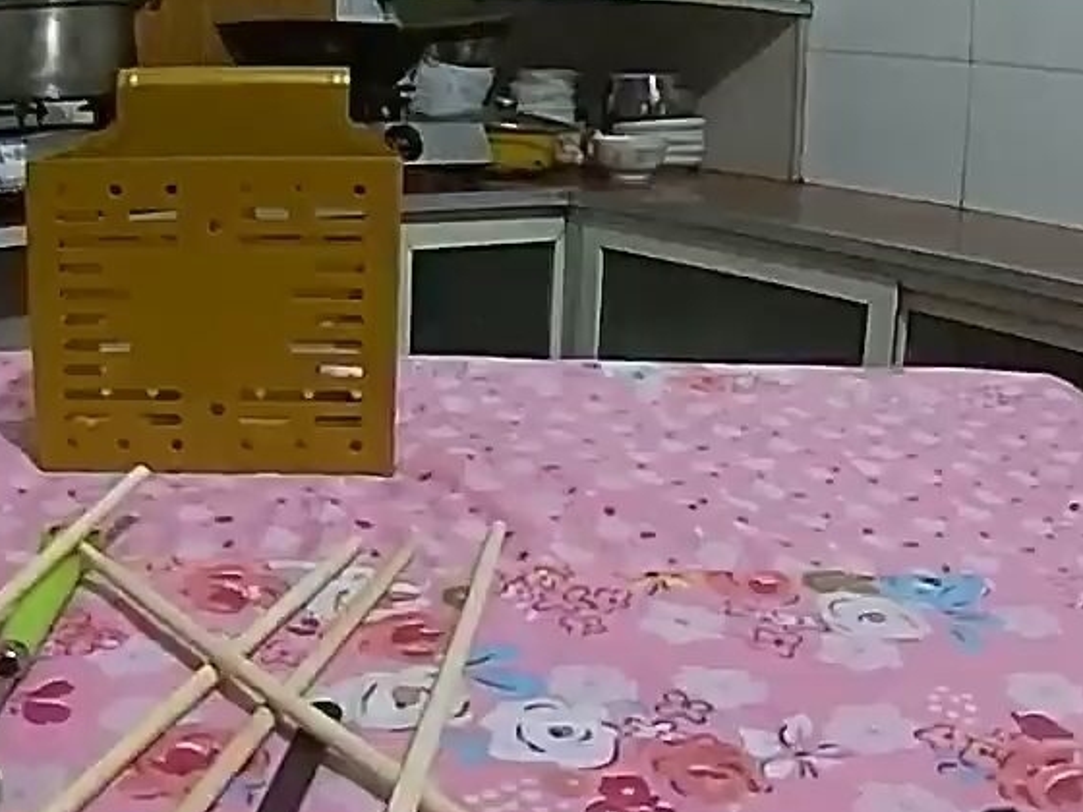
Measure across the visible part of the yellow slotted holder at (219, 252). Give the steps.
Real span: about 15.2 cm
Opposite edges: (28, 270), (399, 270)
Span in the image = 399 - 28 = 371 px
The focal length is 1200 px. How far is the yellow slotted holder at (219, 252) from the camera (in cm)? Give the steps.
Distance = focal length * real span / span in the image = 1200 * 15.2 / 371 = 49.2 cm
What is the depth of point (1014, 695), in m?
0.319
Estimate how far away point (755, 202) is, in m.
1.565
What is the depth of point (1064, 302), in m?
1.064
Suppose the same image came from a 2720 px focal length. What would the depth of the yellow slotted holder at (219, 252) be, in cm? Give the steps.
Distance = focal length * real span / span in the image = 2720 * 15.2 / 371 = 111.4 cm
